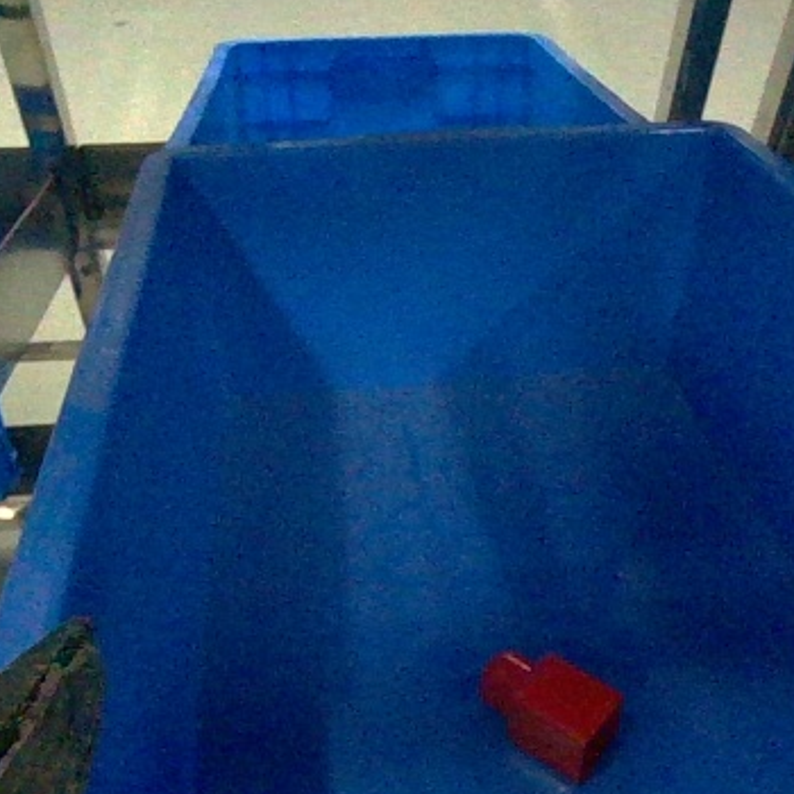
The red block measures 59 millimetres across.
